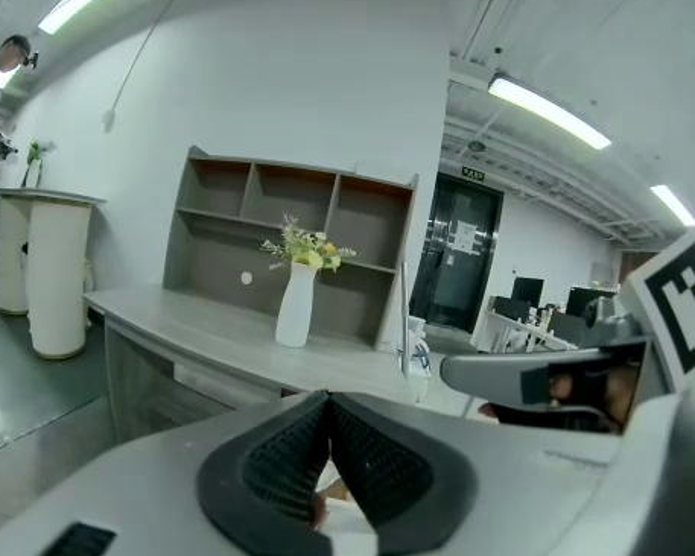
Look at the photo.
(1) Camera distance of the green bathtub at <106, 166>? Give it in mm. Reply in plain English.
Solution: I don't see the green bathtub anywhere in the frame.
(2) Locate a desk and estimate the distance from the camera (mm).
Solution: <228, 334>, 576 millimeters
